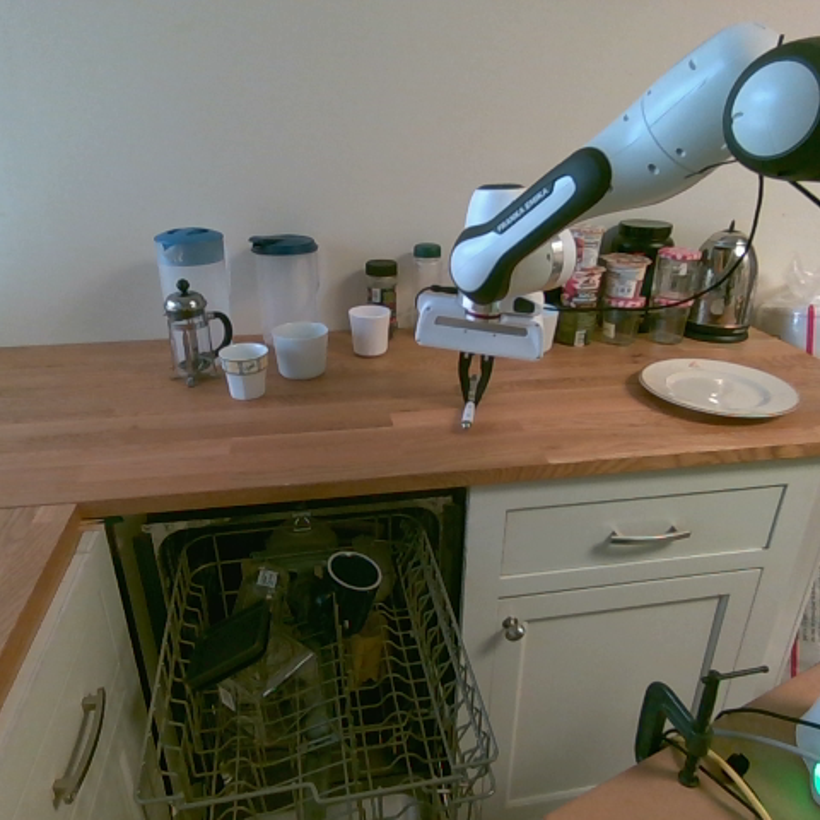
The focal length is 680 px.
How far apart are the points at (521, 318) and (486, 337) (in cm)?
6.5
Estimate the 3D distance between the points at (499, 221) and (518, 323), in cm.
23.9
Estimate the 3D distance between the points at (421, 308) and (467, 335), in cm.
8.2
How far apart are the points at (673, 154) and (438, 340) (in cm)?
45.8
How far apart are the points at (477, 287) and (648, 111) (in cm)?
26.7
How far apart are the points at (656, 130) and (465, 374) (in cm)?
48.5
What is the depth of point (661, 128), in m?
0.664
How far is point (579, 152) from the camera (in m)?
0.723
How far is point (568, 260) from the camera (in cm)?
89.2
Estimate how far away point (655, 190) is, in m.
0.711
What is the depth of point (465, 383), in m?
1.094
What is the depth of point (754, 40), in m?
0.597
